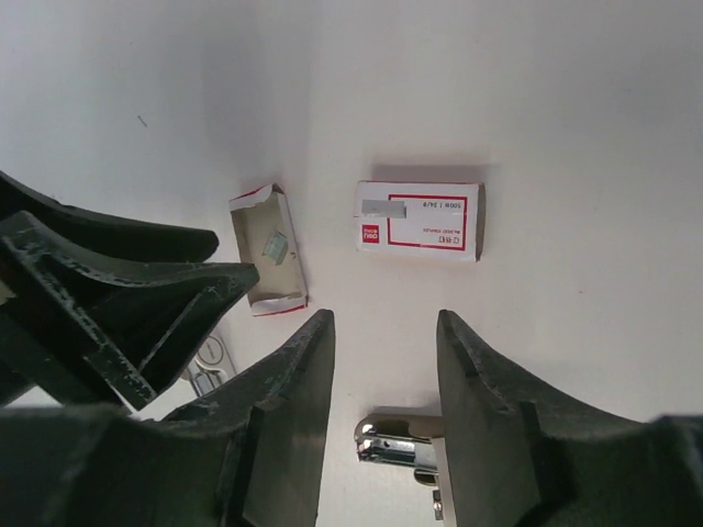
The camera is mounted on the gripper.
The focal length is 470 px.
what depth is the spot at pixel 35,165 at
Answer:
44.3 cm
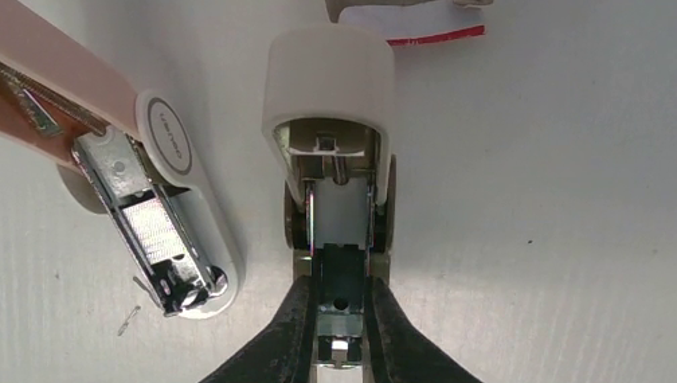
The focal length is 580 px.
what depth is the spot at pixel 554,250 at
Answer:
16.4 cm
